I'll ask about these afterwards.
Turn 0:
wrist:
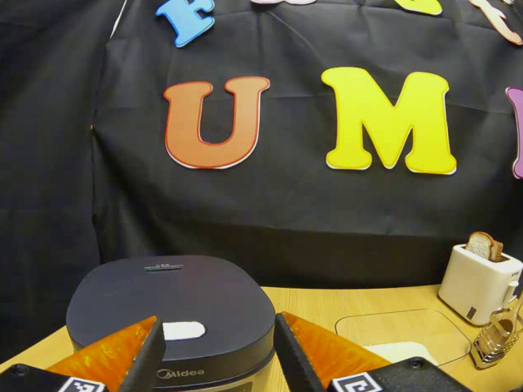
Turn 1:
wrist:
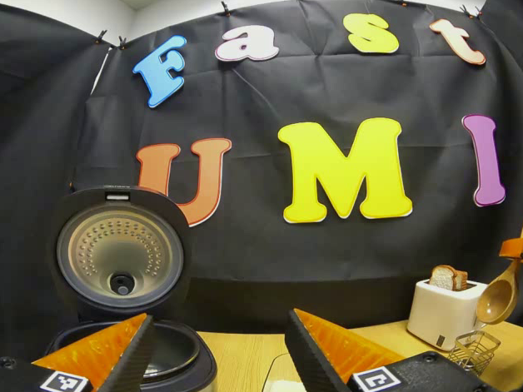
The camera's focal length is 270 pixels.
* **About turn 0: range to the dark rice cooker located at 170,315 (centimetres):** 19.2
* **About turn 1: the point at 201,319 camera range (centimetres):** 64.3
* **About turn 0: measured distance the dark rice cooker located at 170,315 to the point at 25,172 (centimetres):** 73.6
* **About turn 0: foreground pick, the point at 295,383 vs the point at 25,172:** point at 295,383
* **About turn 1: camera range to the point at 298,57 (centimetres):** 72.0
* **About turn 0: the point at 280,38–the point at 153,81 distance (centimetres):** 42.7
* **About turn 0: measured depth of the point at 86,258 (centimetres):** 72.0
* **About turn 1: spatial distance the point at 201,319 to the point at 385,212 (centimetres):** 57.6
